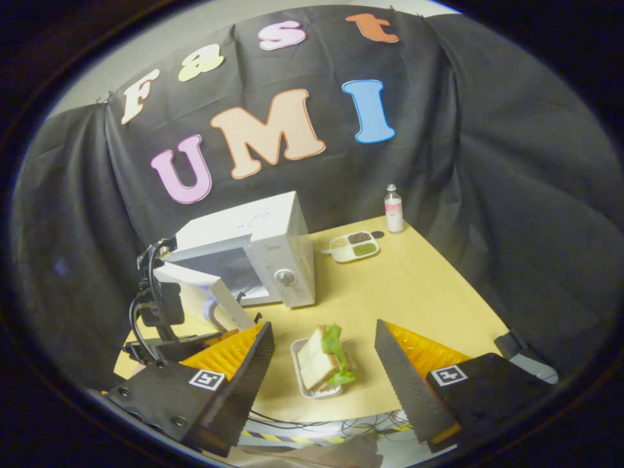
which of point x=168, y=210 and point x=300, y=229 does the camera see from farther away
point x=168, y=210

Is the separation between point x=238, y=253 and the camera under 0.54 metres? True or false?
False

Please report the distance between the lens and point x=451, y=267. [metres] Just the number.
0.49

